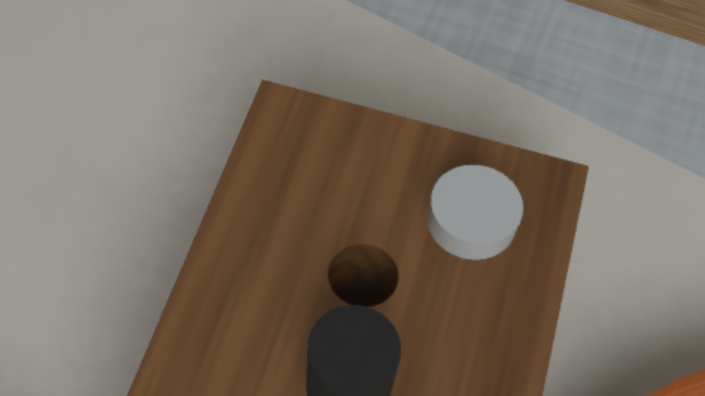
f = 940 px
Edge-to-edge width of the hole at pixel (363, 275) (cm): 2
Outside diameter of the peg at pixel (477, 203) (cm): 3
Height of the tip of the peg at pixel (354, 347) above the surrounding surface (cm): 3
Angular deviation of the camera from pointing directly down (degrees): 32
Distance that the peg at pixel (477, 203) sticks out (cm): 1
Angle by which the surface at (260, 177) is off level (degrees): 0
